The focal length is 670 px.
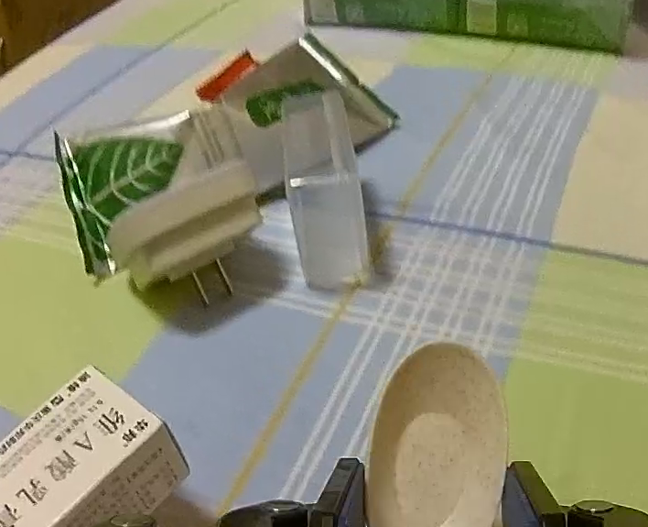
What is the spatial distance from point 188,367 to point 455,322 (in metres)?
0.110

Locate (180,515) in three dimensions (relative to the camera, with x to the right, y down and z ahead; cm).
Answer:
(-5.0, 8.3, 21.8)

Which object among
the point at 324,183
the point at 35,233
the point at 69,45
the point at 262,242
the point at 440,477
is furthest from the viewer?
the point at 69,45

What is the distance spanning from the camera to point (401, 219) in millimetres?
334

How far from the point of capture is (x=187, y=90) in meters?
0.482

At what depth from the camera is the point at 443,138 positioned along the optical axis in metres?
0.390

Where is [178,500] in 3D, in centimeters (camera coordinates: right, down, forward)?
(-5.2, 8.0, 22.3)

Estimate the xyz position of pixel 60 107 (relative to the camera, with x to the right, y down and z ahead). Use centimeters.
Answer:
(-20.4, -12.0, 49.2)

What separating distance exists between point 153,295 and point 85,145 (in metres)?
0.095

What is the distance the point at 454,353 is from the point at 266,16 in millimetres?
505

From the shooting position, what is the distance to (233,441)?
24.1 cm

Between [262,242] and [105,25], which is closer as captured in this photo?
[262,242]

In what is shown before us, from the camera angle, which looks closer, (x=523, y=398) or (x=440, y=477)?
(x=440, y=477)

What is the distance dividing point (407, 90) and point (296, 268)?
18.7cm

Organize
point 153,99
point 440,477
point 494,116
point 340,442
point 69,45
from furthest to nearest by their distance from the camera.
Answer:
point 69,45, point 153,99, point 494,116, point 340,442, point 440,477

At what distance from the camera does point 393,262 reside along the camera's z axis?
30.9cm

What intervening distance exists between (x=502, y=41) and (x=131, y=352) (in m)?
0.367

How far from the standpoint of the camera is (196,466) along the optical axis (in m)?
0.234

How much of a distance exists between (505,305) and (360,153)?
0.144 m

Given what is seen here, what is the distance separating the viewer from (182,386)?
0.869ft

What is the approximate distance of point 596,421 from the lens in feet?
0.745

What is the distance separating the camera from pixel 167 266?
27.2cm

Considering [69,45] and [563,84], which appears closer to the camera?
[563,84]
